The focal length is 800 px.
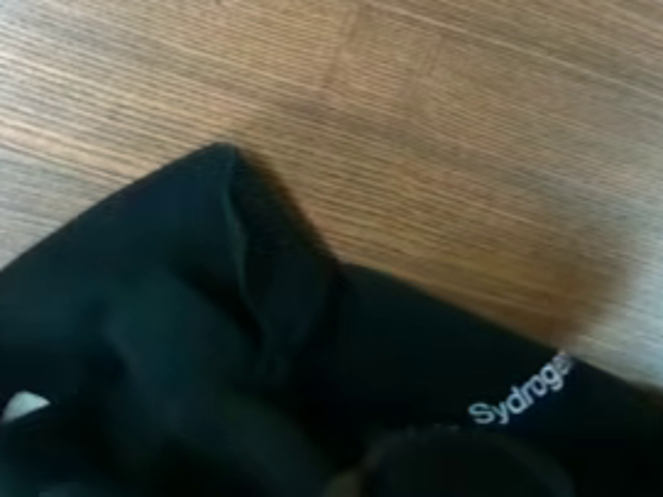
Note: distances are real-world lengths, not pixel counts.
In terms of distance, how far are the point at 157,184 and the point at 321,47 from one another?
0.281ft

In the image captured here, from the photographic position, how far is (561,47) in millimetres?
332

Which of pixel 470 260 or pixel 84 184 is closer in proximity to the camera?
pixel 84 184

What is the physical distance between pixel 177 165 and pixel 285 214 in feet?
0.15

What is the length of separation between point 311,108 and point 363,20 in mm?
41

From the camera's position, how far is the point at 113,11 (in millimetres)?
310

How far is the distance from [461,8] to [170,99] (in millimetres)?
124

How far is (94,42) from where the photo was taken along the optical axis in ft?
1.02

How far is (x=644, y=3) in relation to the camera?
33.2 centimetres

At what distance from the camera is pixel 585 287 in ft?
1.17

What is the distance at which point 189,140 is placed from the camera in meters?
0.32

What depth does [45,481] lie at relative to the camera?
31.2 centimetres

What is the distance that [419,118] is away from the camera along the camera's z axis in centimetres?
33.2

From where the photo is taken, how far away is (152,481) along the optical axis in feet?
1.03

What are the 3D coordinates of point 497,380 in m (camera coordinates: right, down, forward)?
(0.070, 0.055, 0.331)

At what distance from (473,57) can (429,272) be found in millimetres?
94

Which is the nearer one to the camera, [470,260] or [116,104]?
[116,104]

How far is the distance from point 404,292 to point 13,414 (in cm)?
16.2

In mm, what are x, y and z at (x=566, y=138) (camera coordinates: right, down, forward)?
(104, -49, 342)

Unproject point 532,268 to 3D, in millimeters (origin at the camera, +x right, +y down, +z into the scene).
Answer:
(91, 9, 353)
